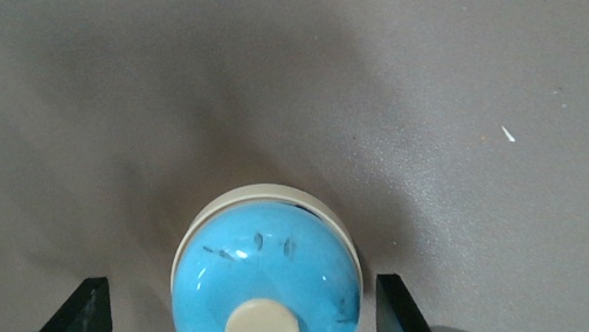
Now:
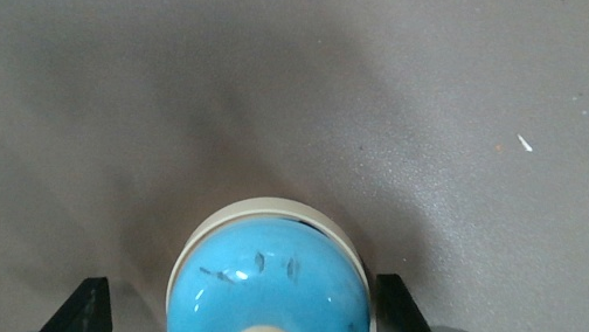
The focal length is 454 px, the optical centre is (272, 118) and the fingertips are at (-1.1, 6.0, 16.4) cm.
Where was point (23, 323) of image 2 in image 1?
[36, 302]
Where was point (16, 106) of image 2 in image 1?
[30, 97]
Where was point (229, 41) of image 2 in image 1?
[231, 37]
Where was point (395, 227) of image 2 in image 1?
[386, 212]
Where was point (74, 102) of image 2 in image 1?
[84, 93]
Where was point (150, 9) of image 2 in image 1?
[156, 6]
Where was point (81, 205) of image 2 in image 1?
[91, 191]
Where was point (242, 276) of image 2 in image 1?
[242, 255]
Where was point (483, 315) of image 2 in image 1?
[467, 294]
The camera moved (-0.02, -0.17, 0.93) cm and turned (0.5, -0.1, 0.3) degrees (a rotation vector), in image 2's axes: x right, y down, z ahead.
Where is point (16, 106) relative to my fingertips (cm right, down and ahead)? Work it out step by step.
Match in image 1: (30, 97)
Lens distortion: small
With the camera's turn undone = (30, 97) rotated by (-0.5, 0.1, -0.3) degrees = (31, 102)
Shift in x = 31 - 16 = 15 px
Pixels from centre = 31 - 272 = -241 px
Depth = (focal length * move right - pixels from centre * move ahead) / shift = (454 * (-0.02) - (-241) * 0.93) / 15 = (-9.08 - (-224.13)) / 15 = 215.05 / 15 = 14.3 cm
Right of the camera = (x - centre x) * depth / focal length = (16 - 272) * 14.3 / 454 = -8.1 cm
Down from the camera = (y - centre y) * depth / focal length = (106 - 118) * 14.3 / 454 = -0.4 cm
From the fingertips = (right, down, depth) - fingertips = (-8.1, -0.4, 14.3) - (-1.1, 6.0, 16.4) = (-7.0, -6.4, -2.1) cm
Between the fingers? no
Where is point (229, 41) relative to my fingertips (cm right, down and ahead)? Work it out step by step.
Match in image 1: (231, 37)
Lens distortion: small
With the camera's turn undone = (231, 37) rotated by (-0.5, 0.1, -0.3) degrees = (231, 41)
Shift in x = 231 - 229 = 2 px, too small to triangulate
Depth by eye ≈ 14.4 cm
Right of the camera = (x - centre x) * depth / focal length = (229 - 272) * 14.4 / 454 = -1.4 cm
Down from the camera = (y - centre y) * depth / focal length = (41 - 118) * 14.4 / 454 = -2.4 cm
From the fingertips = (right, down, depth) - fingertips = (-1.4, -2.4, 14.4) - (-1.1, 6.0, 16.4) = (-0.3, -8.4, -2.0) cm
Between the fingers? no
